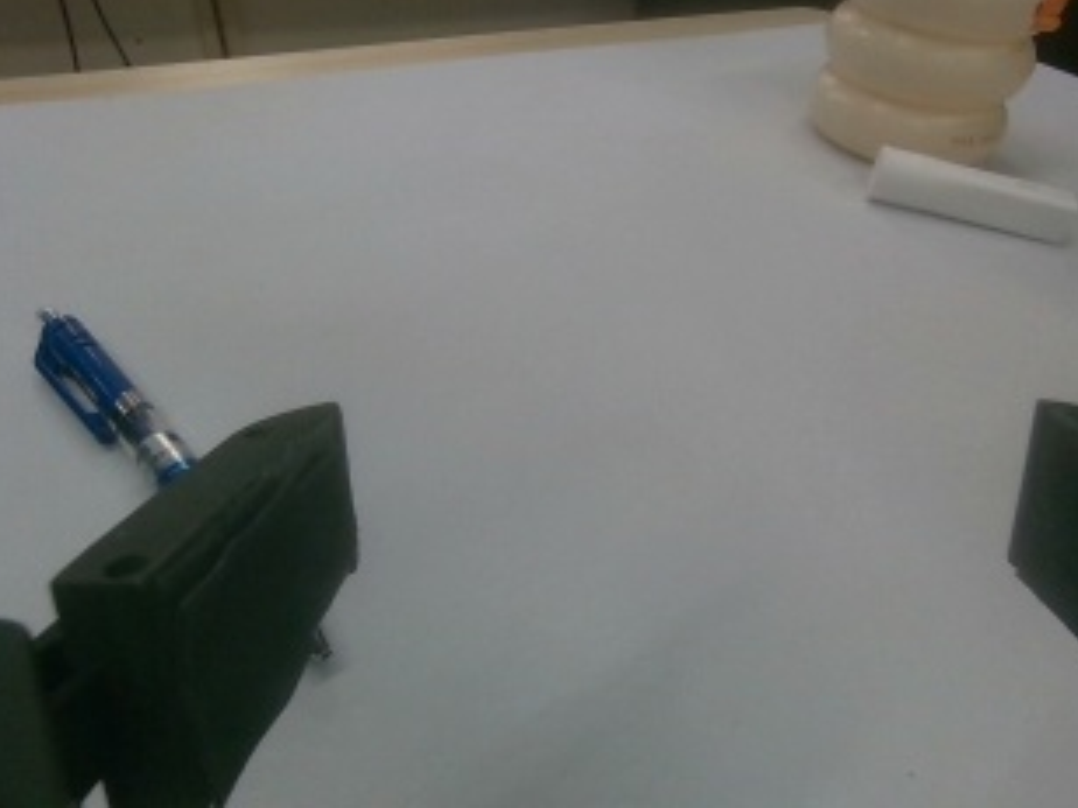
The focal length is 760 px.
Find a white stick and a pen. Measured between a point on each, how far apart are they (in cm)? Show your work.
White stick: at (971, 194), depth ≈ 34.0 cm
Pen: at (110, 397), depth ≈ 19.9 cm
Gap across the image ≈ 30.8 cm
Depth gap = 34.0 - 19.9 = 14.1 cm
Distance = √(gap across the image² + depth gap²) = √(30.8² + 14.1²) = 33.9 cm
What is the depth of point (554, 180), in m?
0.338
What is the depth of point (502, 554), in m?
0.185
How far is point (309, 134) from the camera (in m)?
0.347
